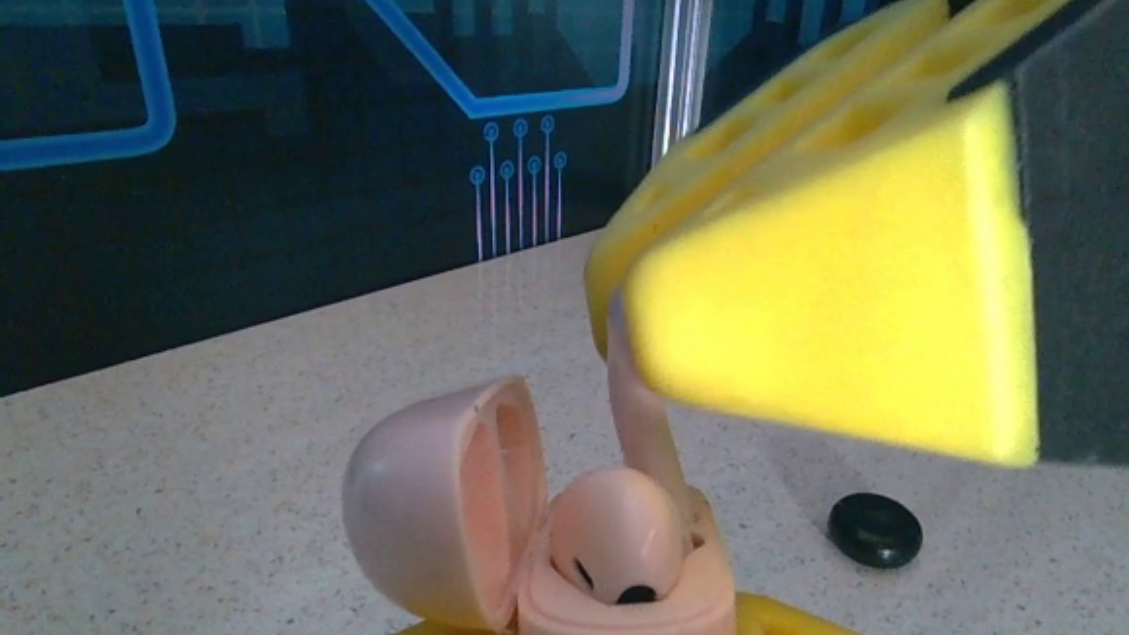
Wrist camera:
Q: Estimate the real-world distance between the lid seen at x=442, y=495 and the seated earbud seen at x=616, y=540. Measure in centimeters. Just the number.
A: 1.6
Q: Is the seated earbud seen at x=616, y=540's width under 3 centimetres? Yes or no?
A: Yes.
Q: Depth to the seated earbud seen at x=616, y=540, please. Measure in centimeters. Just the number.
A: 6.6
